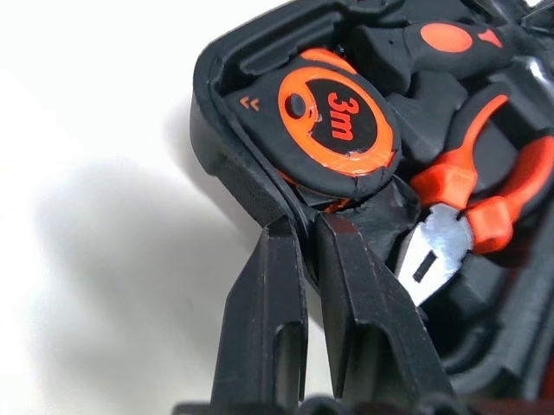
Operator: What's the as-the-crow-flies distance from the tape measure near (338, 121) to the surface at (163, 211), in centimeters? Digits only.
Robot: 7.1
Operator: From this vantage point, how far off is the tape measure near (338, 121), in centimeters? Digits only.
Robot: 11.6
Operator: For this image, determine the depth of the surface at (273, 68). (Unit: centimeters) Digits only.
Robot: 12.4
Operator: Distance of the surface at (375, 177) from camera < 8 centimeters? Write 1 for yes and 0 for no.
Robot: 0
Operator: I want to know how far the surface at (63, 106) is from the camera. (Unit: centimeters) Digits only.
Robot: 13.8
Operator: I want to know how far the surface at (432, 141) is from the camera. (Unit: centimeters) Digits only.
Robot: 13.9
